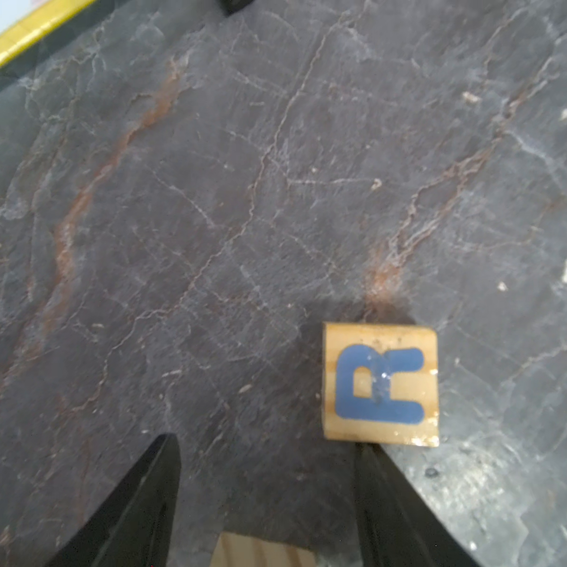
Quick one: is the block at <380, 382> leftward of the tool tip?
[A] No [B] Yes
[A] No
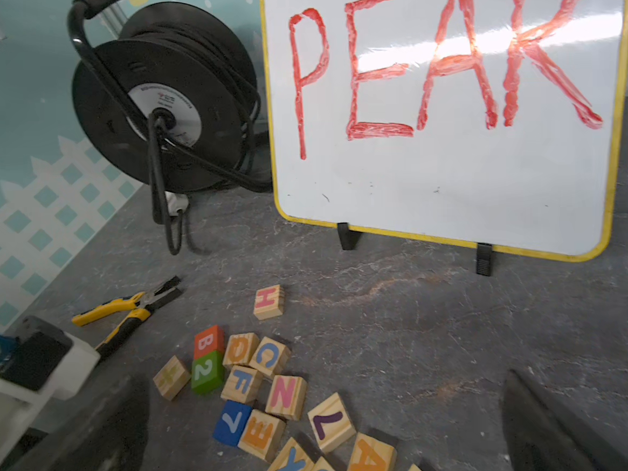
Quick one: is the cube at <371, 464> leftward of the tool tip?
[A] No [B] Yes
[A] No
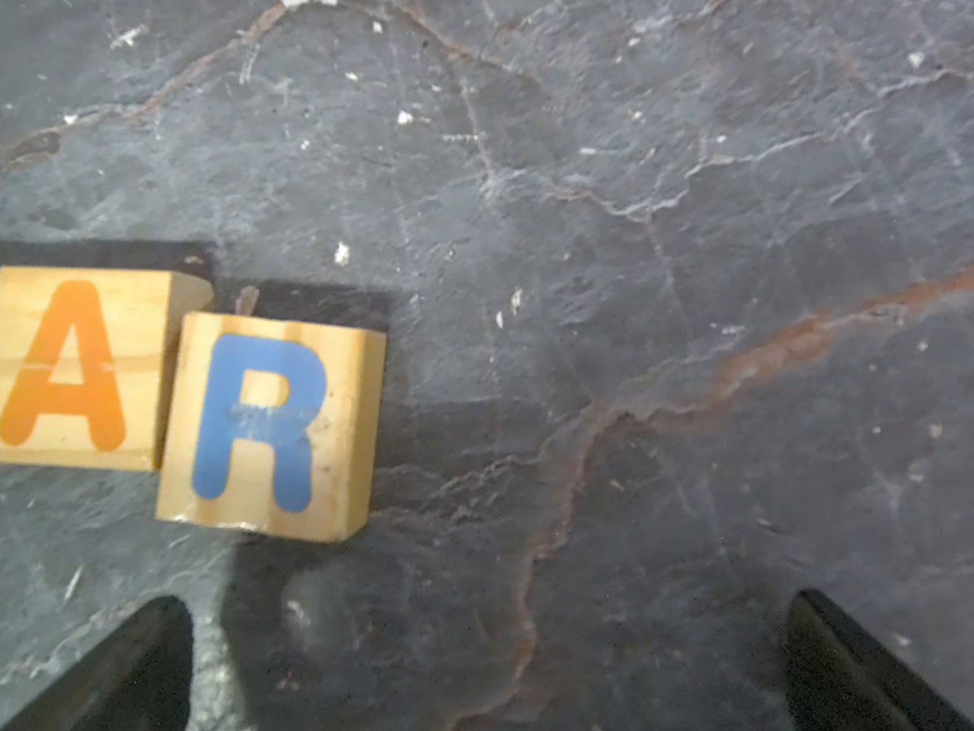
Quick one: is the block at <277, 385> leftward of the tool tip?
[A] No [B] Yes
[B] Yes
